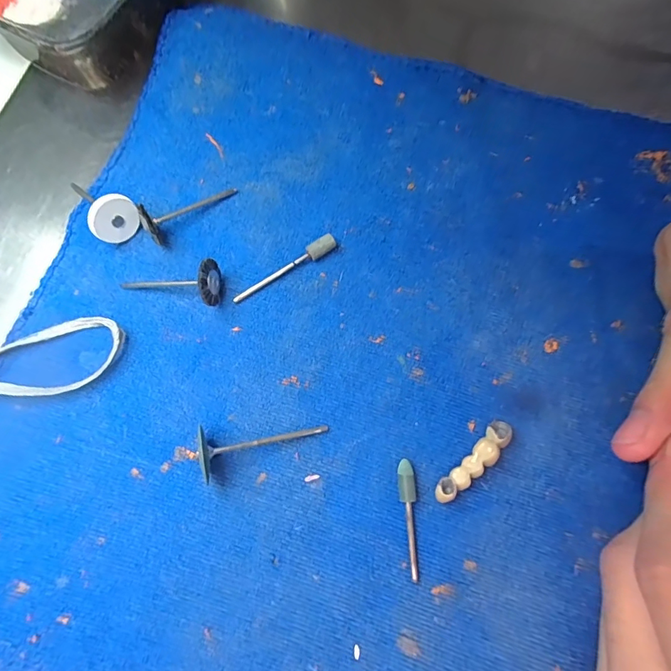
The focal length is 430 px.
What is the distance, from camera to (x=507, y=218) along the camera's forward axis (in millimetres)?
193

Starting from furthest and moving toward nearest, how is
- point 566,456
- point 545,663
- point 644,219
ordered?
point 644,219 → point 566,456 → point 545,663

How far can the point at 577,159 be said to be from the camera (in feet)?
0.67

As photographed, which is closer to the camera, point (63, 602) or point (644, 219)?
point (63, 602)

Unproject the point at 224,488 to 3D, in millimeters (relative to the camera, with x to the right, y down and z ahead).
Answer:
(-41, 57, 160)

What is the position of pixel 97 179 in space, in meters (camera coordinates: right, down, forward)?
(-0.108, -0.071, 0.195)

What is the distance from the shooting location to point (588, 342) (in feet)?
0.59

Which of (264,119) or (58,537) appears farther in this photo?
(264,119)

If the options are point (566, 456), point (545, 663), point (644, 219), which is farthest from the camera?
point (644, 219)

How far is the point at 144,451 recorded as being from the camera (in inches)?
6.42

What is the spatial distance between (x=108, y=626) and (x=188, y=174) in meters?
0.18

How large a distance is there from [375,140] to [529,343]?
115 mm

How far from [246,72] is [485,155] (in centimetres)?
12.2

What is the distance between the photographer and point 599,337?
17.9cm

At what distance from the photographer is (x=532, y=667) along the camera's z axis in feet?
0.47

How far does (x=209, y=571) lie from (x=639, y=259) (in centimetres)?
21.7

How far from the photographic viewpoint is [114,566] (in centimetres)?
15.2

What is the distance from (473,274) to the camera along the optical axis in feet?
0.61

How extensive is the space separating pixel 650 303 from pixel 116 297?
0.23 meters

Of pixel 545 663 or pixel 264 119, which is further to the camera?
pixel 264 119

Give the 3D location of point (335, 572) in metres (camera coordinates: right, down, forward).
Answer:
(0.000, 0.084, 0.154)

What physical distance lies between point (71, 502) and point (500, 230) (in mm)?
204

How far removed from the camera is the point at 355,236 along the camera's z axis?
189 millimetres
